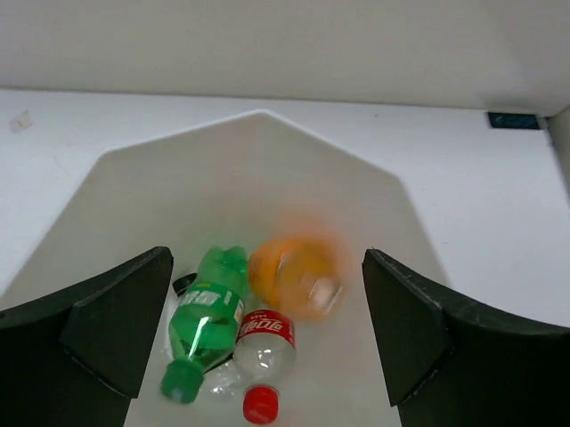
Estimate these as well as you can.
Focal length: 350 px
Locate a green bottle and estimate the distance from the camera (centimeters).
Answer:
(x=207, y=320), 29.5 cm
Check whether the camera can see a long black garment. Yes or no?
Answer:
no
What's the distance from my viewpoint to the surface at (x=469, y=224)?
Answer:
51.9 cm
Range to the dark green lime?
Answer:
No dark green lime in view, so I can't say.
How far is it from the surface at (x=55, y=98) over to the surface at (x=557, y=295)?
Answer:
77.1 cm
